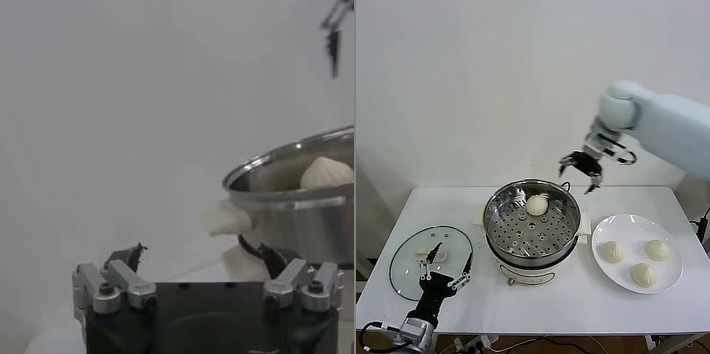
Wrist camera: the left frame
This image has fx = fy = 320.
(1) is the surface at [196, 158] further away than 160 cm from cam
(Y/N)
Solution: N.
(2) 100 cm: is the surface at [101, 108] farther than that from the camera? (Y/N)
Solution: N.
(3) Looking at this photo, what's the depth of the surface at [166, 70]? Roughly is fine.
Solution: 63 cm.
(4) Depth to the surface at [213, 160], please. Roughly is fine.
Solution: 68 cm.
(5) In this picture, how far from the camera is the surface at [139, 104]? Roughly is fine.
Solution: 63 cm.
